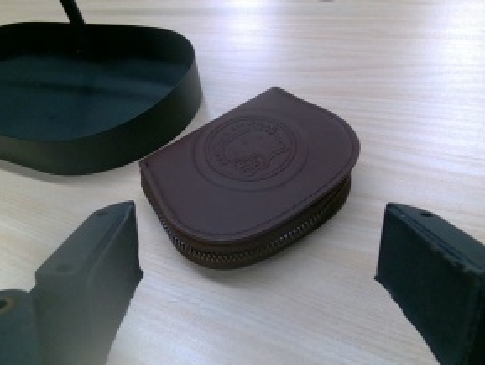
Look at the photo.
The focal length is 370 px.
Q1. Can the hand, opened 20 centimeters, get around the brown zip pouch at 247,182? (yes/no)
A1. yes

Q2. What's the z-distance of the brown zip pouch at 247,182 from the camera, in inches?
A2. Close to 7.0 inches.

